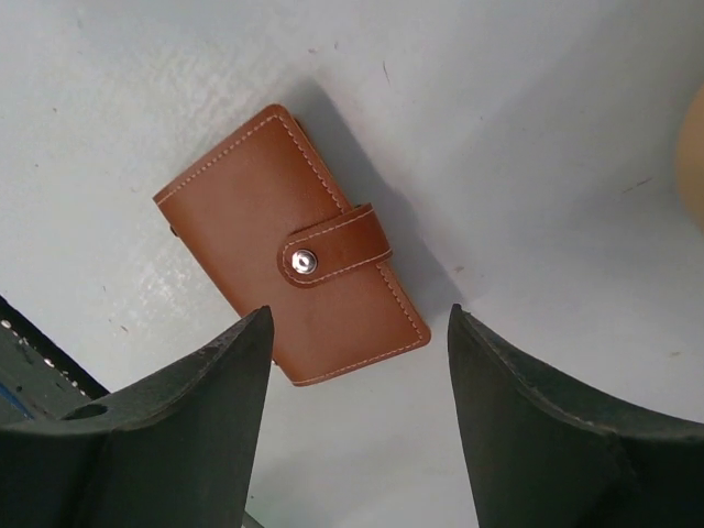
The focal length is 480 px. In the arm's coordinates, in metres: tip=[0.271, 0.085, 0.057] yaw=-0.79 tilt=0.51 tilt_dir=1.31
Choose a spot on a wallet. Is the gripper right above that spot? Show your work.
Wallet: at (295, 249)
Where the gripper would land: (380, 276)
Gap right in the image ~ -0.032 m
Gap up in the image ~ 0.009 m
Image right, in the arm's axes = (cos(yaw), sin(yaw)) = (cos(-0.79), sin(-0.79)) = (0.704, -0.710)
Image up, in the arm's axes = (-sin(yaw), cos(yaw)) = (0.710, 0.704)
Move = gap right * image right + gap up * image up = -0.032 * (0.704, -0.710) + 0.009 * (0.710, 0.704) = (-0.016, 0.029) m
New position = tip + move = (0.271, 0.085) + (-0.016, 0.029) = (0.255, 0.114) m
Length of the move = sqrt((-0.016)**2 + 0.029**2) = 0.033 m
Lined up (within 0.02 m)? 0.033 >= 0.02, so no
